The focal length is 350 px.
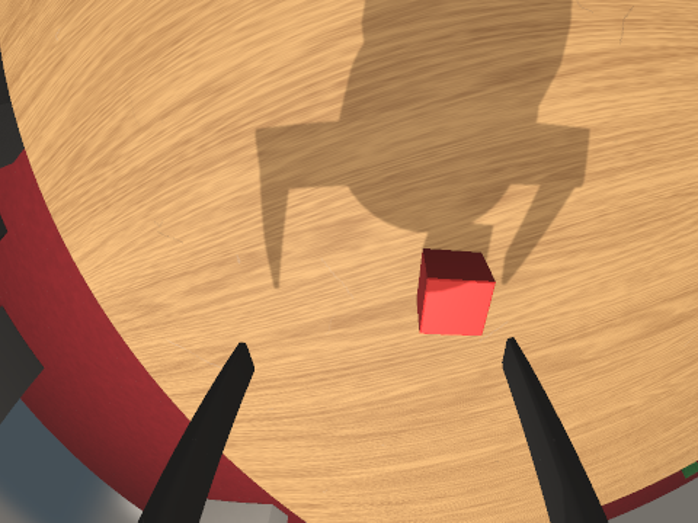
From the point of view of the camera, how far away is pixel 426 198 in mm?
143

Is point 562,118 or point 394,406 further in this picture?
point 394,406

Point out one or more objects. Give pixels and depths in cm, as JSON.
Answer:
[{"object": "block", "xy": [454, 292], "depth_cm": 13.1}]

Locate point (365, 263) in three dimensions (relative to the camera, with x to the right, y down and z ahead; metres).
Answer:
(0.008, 0.001, 0.161)

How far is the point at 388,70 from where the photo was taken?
0.12 m

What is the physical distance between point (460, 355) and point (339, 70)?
154 millimetres

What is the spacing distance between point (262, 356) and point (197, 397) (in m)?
0.08

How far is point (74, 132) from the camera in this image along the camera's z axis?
145mm

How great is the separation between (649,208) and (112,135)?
27.5cm

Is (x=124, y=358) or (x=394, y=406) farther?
(x=124, y=358)

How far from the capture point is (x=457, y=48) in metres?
0.11

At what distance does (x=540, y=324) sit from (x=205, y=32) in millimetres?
216

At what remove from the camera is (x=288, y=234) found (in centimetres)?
15.8

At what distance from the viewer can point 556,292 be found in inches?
6.13

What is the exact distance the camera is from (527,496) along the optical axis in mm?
266

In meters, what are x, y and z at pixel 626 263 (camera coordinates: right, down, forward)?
(0.144, 0.001, 0.142)

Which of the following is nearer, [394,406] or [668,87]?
[668,87]

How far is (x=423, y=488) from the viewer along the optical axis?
26.1 cm
